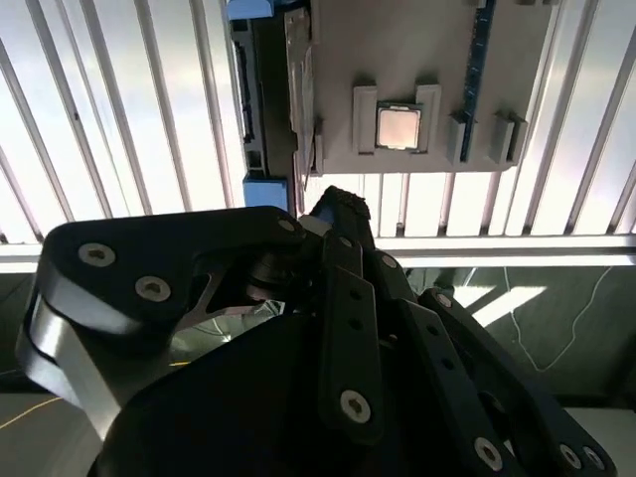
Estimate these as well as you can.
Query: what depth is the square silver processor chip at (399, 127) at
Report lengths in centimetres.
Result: Close to 30.8 centimetres.
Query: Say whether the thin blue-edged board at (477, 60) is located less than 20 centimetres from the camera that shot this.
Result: no
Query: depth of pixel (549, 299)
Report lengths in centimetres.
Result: 149.5 centimetres or so.
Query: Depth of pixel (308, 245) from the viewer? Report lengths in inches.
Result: Close to 4.6 inches.
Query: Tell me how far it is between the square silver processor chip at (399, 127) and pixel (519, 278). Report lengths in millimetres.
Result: My estimate is 1356 millimetres.
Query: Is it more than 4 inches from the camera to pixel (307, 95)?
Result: yes
